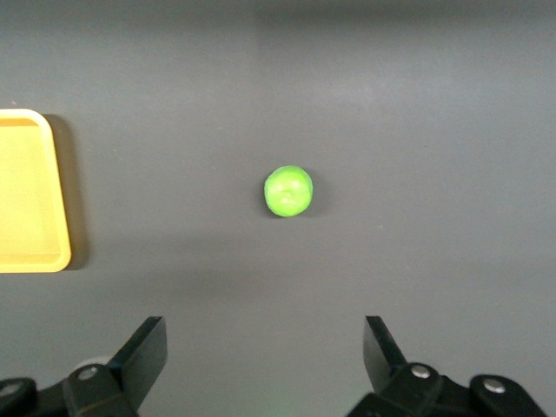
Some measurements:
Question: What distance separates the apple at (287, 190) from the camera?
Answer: approximately 47.4 centimetres

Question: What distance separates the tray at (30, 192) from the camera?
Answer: approximately 56.1 centimetres

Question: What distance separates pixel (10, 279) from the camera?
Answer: approximately 59.6 centimetres

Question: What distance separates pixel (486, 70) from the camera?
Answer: approximately 50.7 centimetres

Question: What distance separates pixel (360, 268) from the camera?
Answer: approximately 57.7 centimetres

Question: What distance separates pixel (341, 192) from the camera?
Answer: approximately 55.1 centimetres

